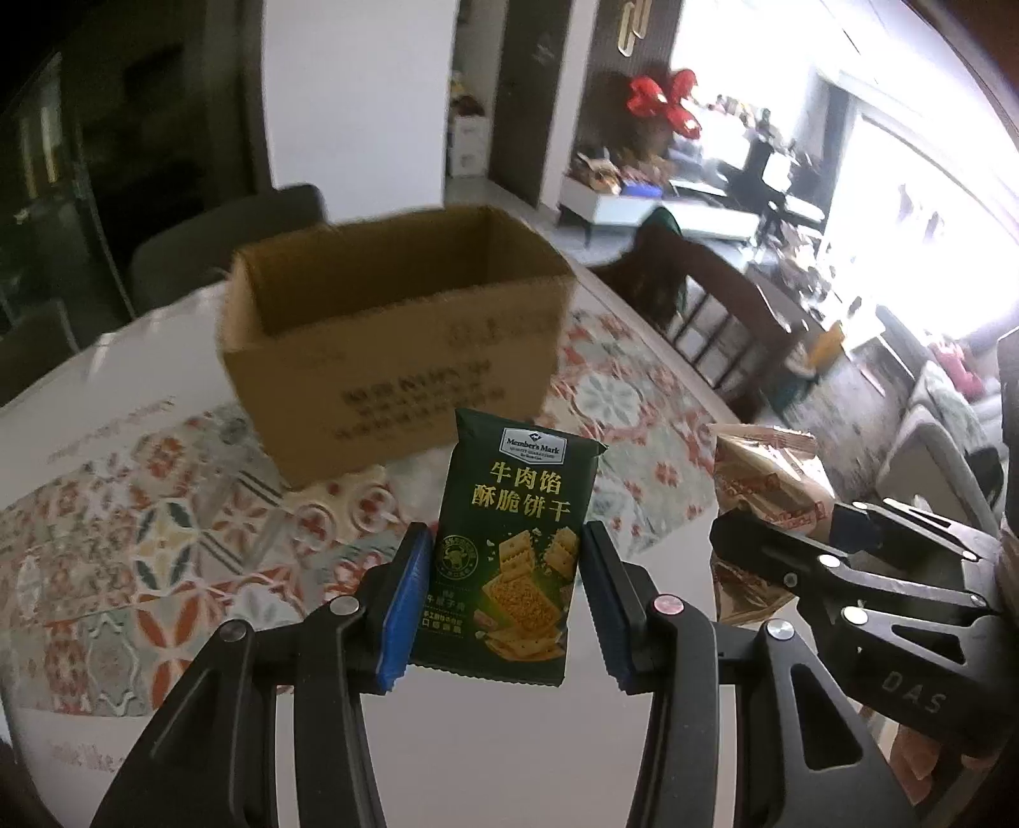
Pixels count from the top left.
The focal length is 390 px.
Question: Taking the top-left corner as the origin, which would have the minimum y pixel coordinate, the green cracker packet @ (511, 561) or the white worktop @ (484, 749)?
A. the white worktop B. the green cracker packet
Answer: B

Question: With equal real widths, which would appear narrower in the image: the white worktop @ (484, 749) or the green cracker packet @ (511, 561)?
A. the green cracker packet B. the white worktop
Answer: B

